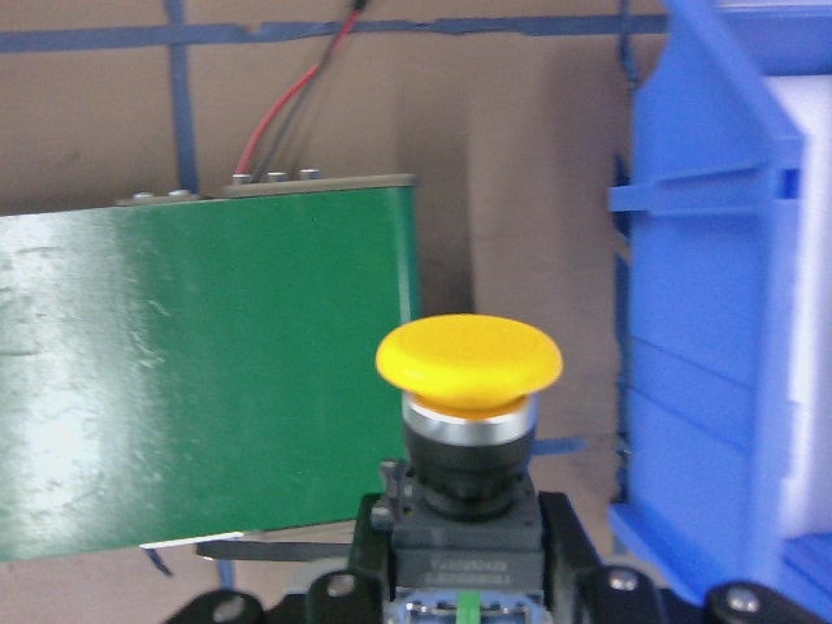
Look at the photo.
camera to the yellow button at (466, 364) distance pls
Looks like 13.1 centimeters.

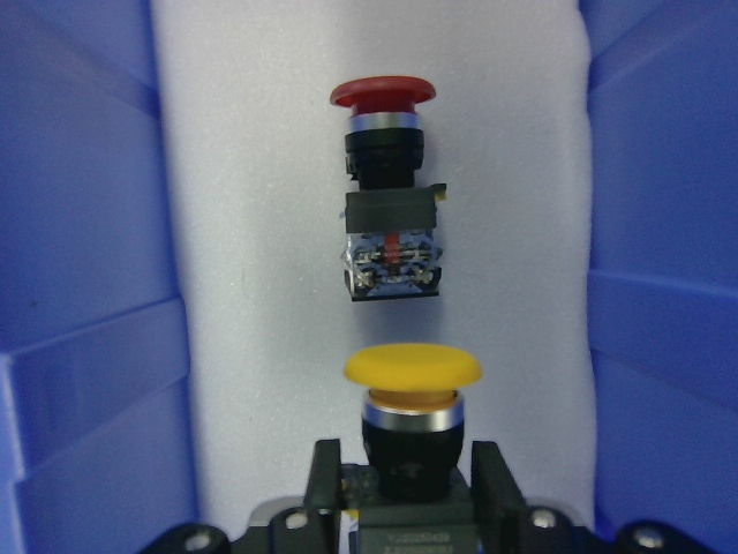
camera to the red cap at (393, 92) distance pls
Looks like 18.4 centimeters.

